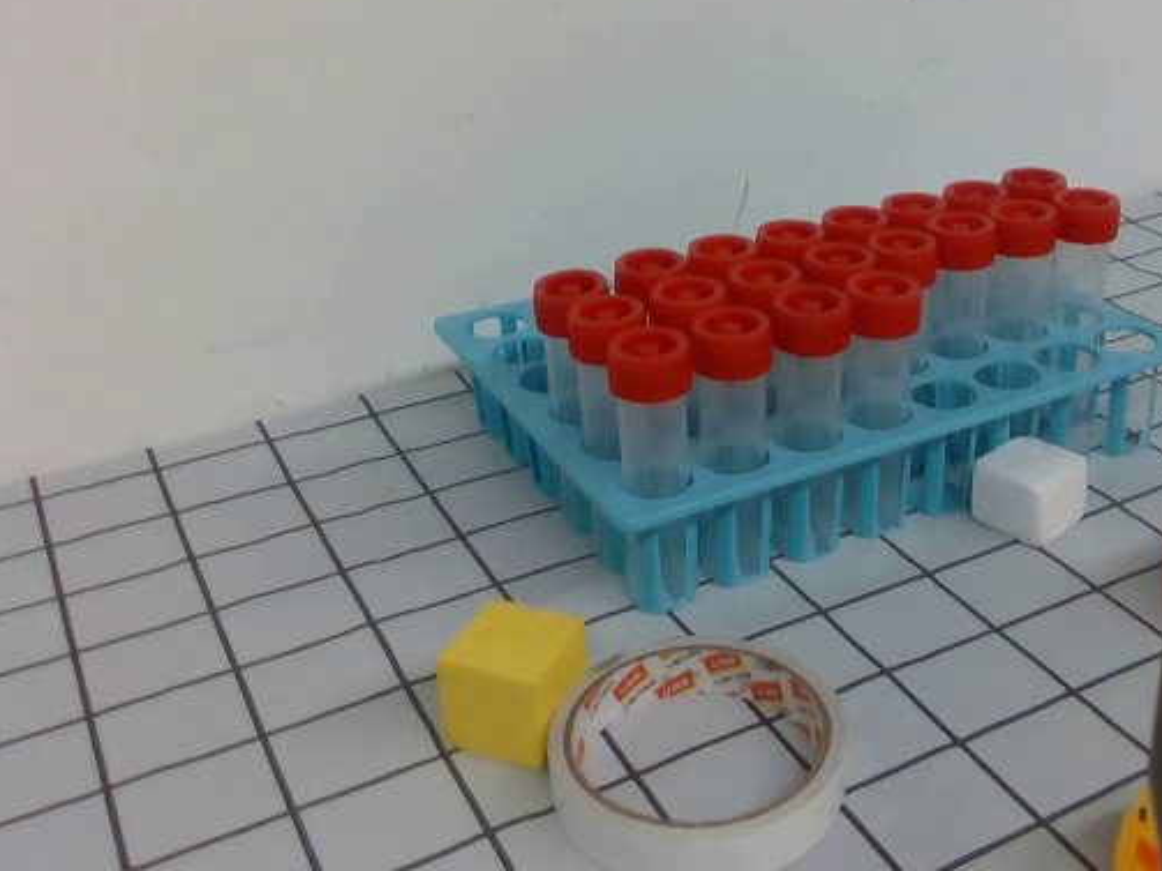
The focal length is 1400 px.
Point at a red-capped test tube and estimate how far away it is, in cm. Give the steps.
Location: (560, 287)
Edges: (548, 393), (575, 269)
Size in pixels = √((575 - 548)² + (393 - 269)²) = 127 px
Actual size ≈ 5.2 cm
Depth = focal length · actual size / size in pixels = 1400 · 5.2 / 127 = 57.3 cm
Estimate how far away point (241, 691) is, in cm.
49.3
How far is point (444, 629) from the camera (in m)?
0.526
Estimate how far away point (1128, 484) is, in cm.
62.4
